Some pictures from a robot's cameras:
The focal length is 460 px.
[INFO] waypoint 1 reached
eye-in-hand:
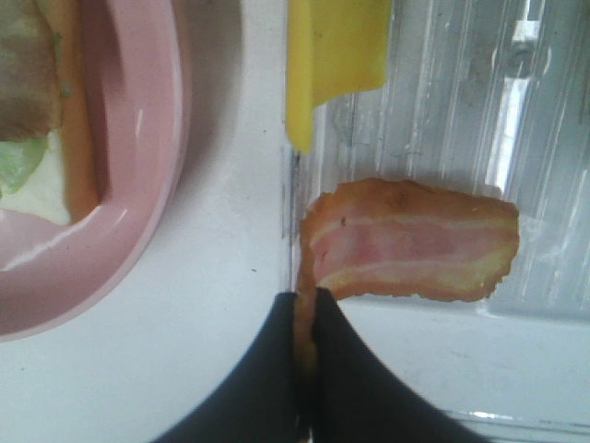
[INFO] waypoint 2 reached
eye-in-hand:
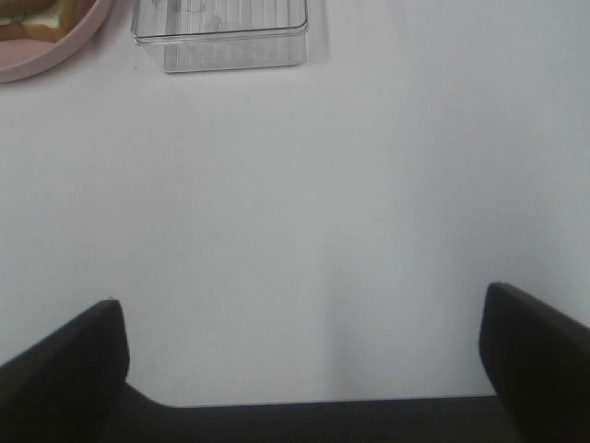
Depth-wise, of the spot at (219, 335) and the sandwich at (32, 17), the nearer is the spot at (219, 335).
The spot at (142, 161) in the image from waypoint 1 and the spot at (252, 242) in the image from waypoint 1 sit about 5.2 cm from each other.
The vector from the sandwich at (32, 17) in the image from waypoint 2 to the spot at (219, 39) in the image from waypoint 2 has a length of 16.5 cm.
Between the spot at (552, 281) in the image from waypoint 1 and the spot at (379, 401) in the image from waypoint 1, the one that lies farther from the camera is the spot at (552, 281) in the image from waypoint 1.
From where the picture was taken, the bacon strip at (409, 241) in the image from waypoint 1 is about 16.0 cm away.
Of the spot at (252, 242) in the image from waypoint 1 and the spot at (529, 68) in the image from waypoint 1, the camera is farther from the spot at (252, 242) in the image from waypoint 1.
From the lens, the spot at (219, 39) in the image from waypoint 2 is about 34.9 cm away.
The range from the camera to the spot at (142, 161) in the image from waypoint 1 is 16.7 cm.
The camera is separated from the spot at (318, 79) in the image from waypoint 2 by 37.8 cm.
